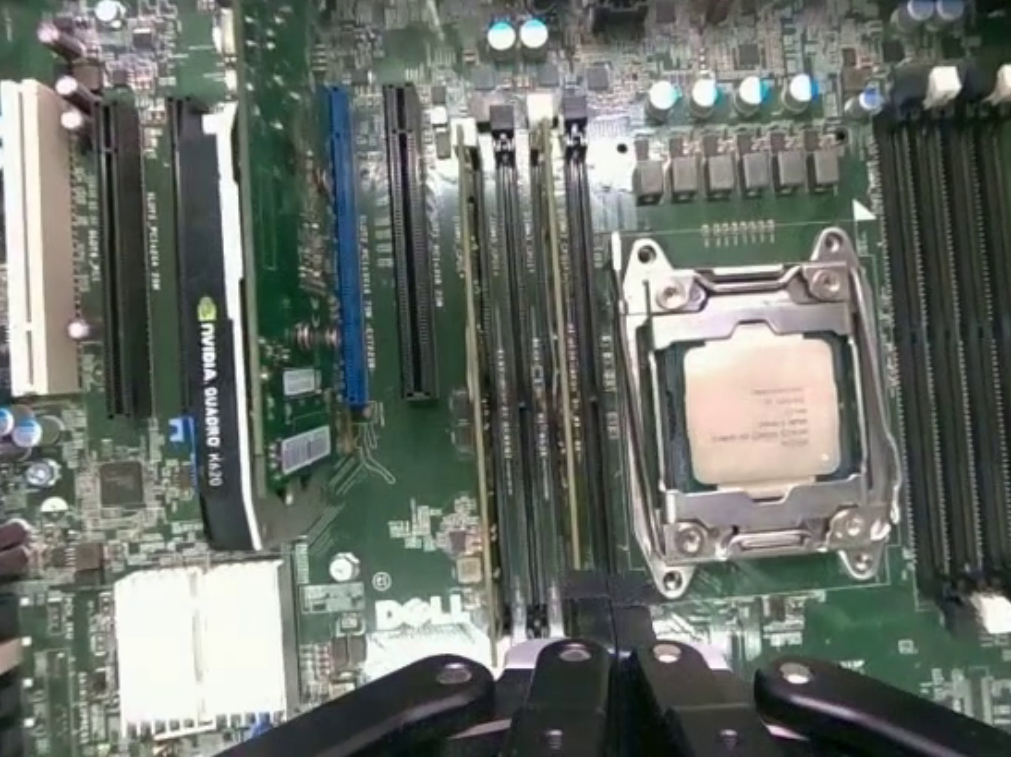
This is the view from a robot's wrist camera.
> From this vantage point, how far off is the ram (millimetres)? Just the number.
210
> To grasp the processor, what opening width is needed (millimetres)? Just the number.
44
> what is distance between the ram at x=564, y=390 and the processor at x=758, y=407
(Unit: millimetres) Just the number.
55
